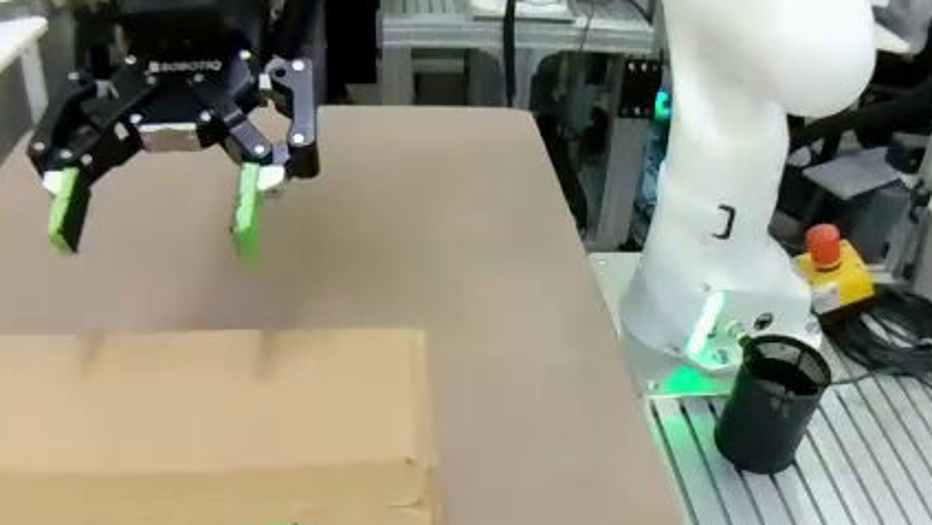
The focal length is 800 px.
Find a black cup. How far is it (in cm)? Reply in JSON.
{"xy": [777, 400], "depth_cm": 64.3}
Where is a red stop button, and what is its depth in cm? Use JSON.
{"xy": [827, 244], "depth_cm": 79.8}
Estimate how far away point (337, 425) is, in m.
0.366
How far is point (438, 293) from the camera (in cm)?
61.9
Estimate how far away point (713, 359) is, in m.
0.753
